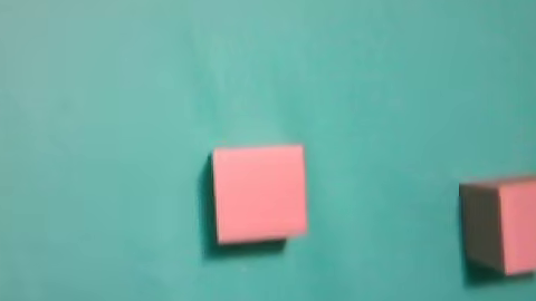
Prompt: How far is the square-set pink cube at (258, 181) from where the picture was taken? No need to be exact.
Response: ~18 centimetres

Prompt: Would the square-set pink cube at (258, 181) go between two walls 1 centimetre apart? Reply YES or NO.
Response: NO

